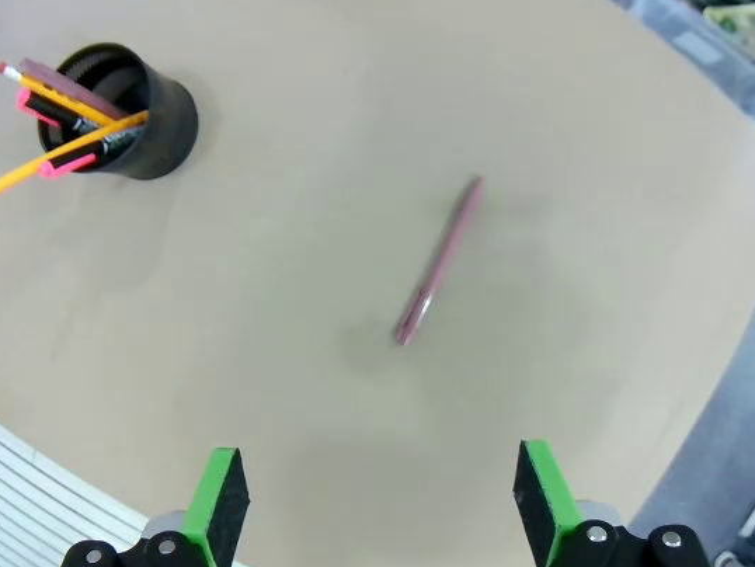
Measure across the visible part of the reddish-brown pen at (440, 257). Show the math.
Real span ~ 14.2 cm
Edges: (398, 344), (481, 176)
Span in the image = sqrt((481 - 398)**2 + (344 - 176)**2) = 187 px
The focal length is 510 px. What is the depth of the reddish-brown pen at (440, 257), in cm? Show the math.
Distance from the camera = focal length * real span / span in the image = 510 * 14.2 / 187 = 38.7 cm
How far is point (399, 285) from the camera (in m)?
0.384
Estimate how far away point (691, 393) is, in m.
0.415
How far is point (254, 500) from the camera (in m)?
0.416
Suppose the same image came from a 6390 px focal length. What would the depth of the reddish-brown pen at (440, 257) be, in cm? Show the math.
Distance from the camera = focal length * real span / span in the image = 6390 * 14.2 / 187 = 485.2 cm
